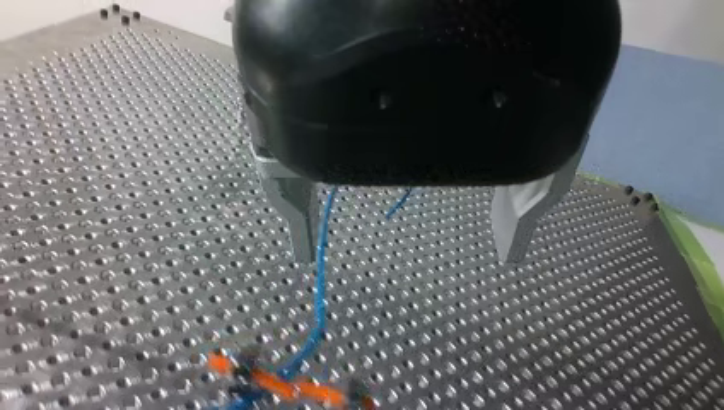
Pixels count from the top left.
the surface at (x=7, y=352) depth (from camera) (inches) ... 11
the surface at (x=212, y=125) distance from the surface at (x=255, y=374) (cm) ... 32
